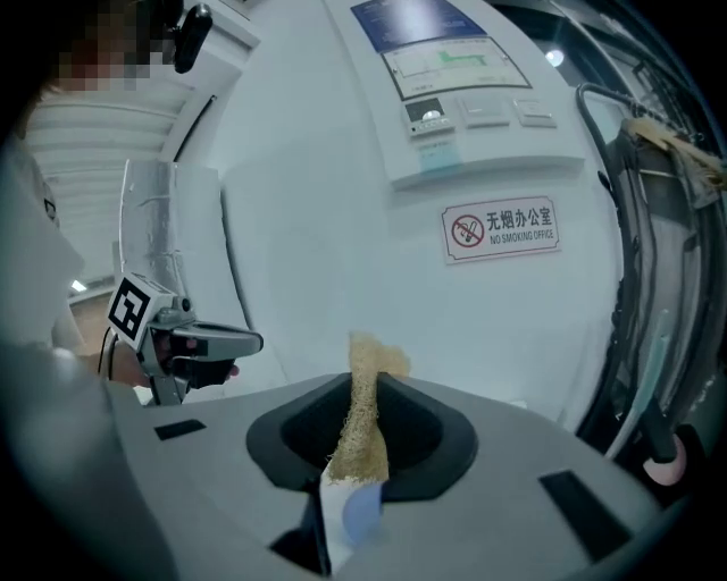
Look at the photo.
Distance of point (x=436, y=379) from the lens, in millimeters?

371 mm

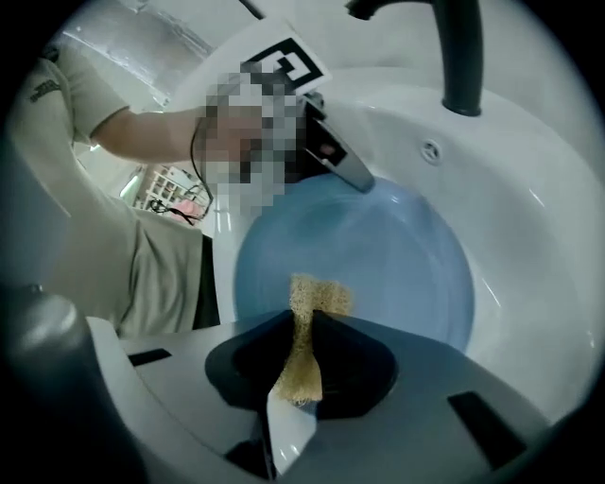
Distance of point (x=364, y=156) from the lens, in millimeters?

224 mm

